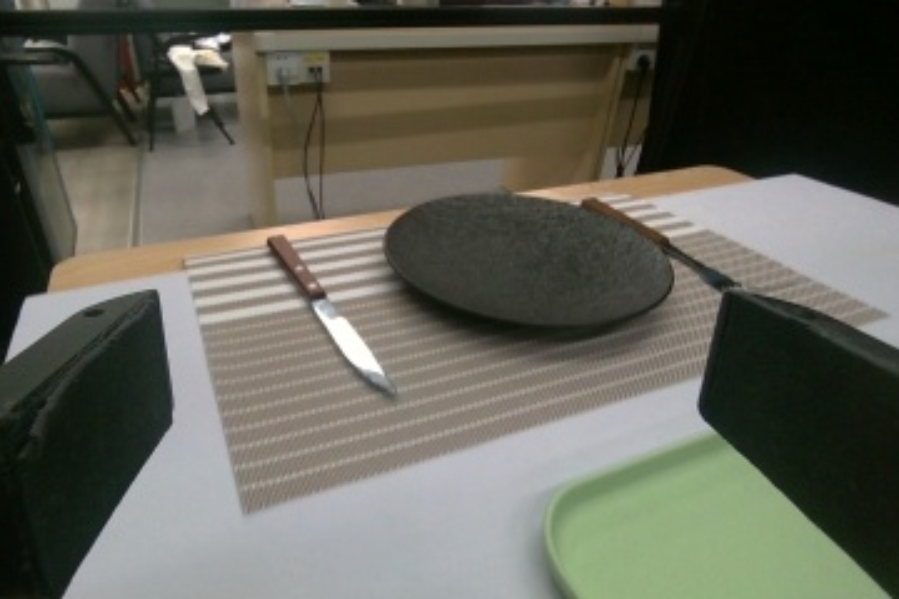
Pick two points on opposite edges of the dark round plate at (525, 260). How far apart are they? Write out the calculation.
Real size ~ 20.4 cm
Edge pixels: (385, 239), (674, 283)
Size in the image = sqrt((674 - 385)**2 + (283 - 239)**2) = 292 px
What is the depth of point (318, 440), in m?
0.270
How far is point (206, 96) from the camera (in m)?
3.127
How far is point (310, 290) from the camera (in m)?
0.375
